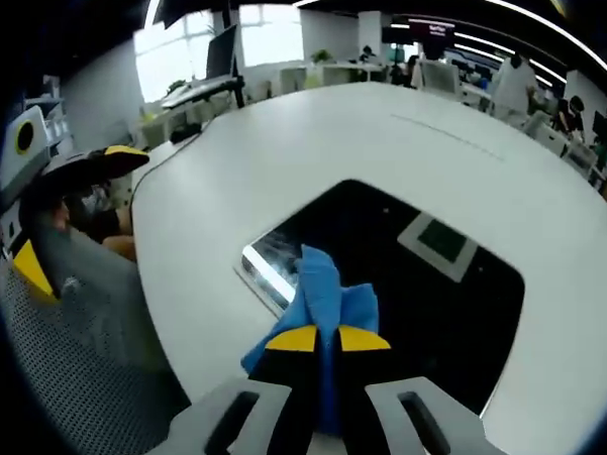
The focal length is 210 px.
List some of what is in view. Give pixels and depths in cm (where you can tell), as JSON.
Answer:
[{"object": "blue cleaning cloth", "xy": [320, 293], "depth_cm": 12.0}, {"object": "grey mesh chair", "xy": [73, 348]}, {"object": "mirror", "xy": [406, 288]}]

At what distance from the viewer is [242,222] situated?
21.5 cm

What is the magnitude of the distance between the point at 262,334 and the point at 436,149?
1.232 feet

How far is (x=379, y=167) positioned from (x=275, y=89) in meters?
5.199

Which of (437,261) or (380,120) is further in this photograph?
(380,120)

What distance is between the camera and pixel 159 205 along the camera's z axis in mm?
265

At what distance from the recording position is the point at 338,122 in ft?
1.341

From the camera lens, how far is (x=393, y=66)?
10.317 feet

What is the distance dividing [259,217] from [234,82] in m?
0.687

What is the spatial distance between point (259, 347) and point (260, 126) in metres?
0.447

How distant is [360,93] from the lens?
68.0 cm

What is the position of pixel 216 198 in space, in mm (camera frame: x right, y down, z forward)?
(-109, -37, 252)

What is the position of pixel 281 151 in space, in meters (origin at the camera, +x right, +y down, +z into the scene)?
(-0.036, -0.119, 0.322)

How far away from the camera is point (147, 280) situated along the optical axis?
172mm

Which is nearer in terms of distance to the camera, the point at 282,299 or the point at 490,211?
the point at 282,299

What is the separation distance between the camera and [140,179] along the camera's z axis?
0.329 metres

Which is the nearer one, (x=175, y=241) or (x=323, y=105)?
(x=175, y=241)

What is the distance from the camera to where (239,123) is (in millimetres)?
485
